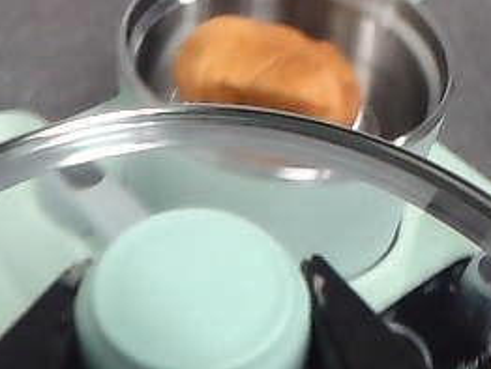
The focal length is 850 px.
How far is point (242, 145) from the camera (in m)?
0.188
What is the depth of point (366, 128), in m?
0.443
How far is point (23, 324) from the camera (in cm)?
10.1
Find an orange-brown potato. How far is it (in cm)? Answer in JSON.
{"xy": [240, 59], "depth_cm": 39.8}
